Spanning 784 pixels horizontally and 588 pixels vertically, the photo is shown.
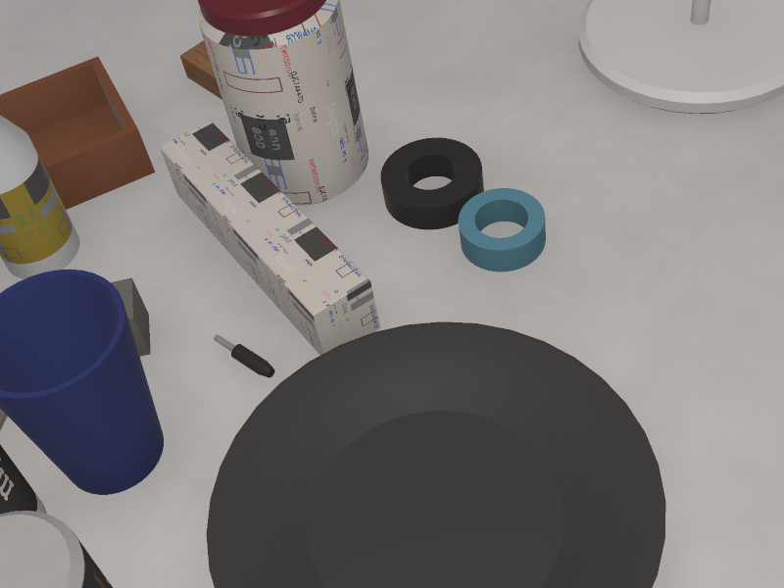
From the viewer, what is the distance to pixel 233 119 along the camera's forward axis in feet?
2.207

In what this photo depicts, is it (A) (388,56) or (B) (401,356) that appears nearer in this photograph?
(B) (401,356)

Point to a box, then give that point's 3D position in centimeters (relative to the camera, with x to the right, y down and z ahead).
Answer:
[271, 239], at (-7.0, -3.1, 63.7)

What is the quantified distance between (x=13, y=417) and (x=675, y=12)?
517mm

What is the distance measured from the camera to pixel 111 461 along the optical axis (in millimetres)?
563

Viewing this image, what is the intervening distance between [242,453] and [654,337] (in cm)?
23.4

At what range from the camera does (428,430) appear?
585 mm

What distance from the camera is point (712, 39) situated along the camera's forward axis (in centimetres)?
74.3

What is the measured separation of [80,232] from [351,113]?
199 millimetres

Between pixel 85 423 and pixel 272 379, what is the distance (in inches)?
4.94

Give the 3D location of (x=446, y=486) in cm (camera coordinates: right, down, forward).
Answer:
(2.8, 9.8, 56.1)

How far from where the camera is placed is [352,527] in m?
0.553

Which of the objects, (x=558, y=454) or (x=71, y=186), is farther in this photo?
(x=71, y=186)

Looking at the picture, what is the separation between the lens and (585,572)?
51.5 cm

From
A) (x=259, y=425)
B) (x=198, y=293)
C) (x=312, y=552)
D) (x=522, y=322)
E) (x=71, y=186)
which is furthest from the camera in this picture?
(x=71, y=186)

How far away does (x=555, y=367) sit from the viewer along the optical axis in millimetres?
583

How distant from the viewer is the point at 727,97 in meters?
0.708

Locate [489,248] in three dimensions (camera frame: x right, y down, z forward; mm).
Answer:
(57, -27, 644)
